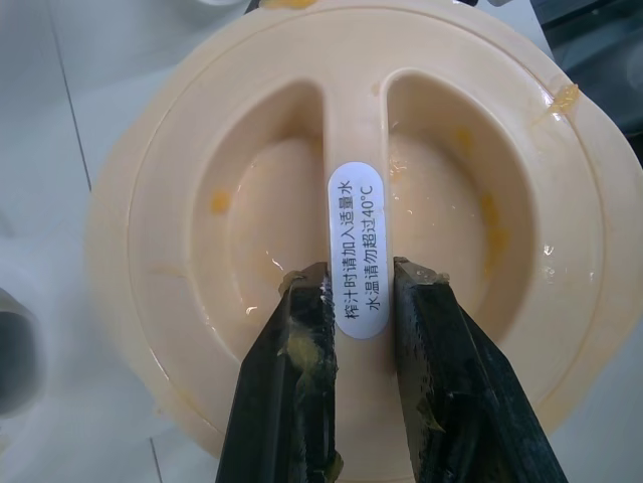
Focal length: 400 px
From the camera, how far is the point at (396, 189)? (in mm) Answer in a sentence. From where the picture was taken, the point at (396, 189) is about 117 mm away.
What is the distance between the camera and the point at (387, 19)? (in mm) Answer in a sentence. The range from the camera to the point at (387, 19) is 114 mm.
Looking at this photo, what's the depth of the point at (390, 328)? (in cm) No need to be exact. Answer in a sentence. From the lens, the point at (390, 328) is about 9 cm away.
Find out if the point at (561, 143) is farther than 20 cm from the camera nope
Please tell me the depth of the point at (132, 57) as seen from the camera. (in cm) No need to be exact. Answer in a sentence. Seen from the camera, the point at (132, 57) lies at a depth of 32 cm.
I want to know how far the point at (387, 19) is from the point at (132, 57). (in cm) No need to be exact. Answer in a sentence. Taking depth into account, the point at (387, 19) and the point at (132, 57) are 29 cm apart.
